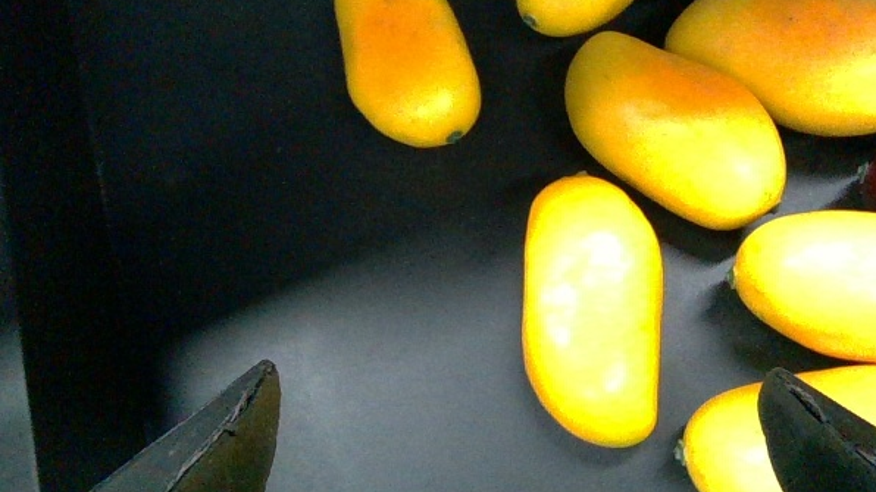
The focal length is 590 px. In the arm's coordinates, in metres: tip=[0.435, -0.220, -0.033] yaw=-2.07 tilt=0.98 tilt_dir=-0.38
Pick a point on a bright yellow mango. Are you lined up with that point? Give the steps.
Bright yellow mango: at (591, 310)
Where the gripper would land if lowered straight down: (556, 476)
Error right in the image ≈ 0.019 m
Error up in the image ≈ 0.058 m
Image right, in the arm's axes = (cos(yaw), sin(yaw)) = (cos(-2.07), sin(-2.07)) = (-0.479, -0.878)
Image up, in the arm's axes = (-sin(yaw), cos(yaw)) = (0.878, -0.479)
Move = error right × image right + error up × image up = 0.019 × (-0.479, -0.878) + 0.058 × (0.878, -0.479) = (0.042, -0.044) m
Target = tip + move = (0.435, -0.220) + (0.042, -0.044) = (0.477, -0.264) m
Length of the move = √(0.042² + (-0.044)²) = 0.061 m
Lined up (within 0.02 m)? 0.061 ≥ 0.02, so no
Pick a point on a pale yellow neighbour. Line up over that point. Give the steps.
Pale yellow neighbour: at (847, 279)
Where the gripper would land if lowered straight down: (556, 476)
Error right in the image ≈ 0.116 m
Error up in the image ≈ 0.065 m
Image right, in the arm's axes = (cos(yaw), sin(yaw)) = (cos(-2.07), sin(-2.07)) = (-0.479, -0.878)
Image up, in the arm's axes = (-sin(yaw), cos(yaw)) = (0.878, -0.479)
Move = error right × image right + error up × image up = 0.116 × (-0.479, -0.878) + 0.065 × (0.878, -0.479) = (0.002, -0.133) m
Target = tip + move = (0.435, -0.220) + (0.002, -0.133) = (0.437, -0.353) m
Length of the move = √(0.002² + (-0.133)²) = 0.133 m
Lined up already (within 0.02 m)? 0.133 ≥ 0.02, so no
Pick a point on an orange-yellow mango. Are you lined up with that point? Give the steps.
Orange-yellow mango: at (673, 122)
Where the gripper would land if lowered straight down: (556, 476)
Error right in the image ≈ 0.061 m
Error up in the image ≈ 0.140 m
Image right, in the arm's axes = (cos(yaw), sin(yaw)) = (cos(-2.07), sin(-2.07)) = (-0.479, -0.878)
Image up, in the arm's axes = (-sin(yaw), cos(yaw)) = (0.878, -0.479)
Move = error right × image right + error up × image up = 0.061 × (-0.479, -0.878) + 0.140 × (0.878, -0.479) = (0.094, -0.121) m
Target = tip + move = (0.435, -0.220) + (0.094, -0.121) = (0.529, -0.341) m
Length of the move = √(0.094² + (-0.121)²) = 0.153 m
Lined up (within 0.02 m)? 0.153 ≥ 0.02, so no
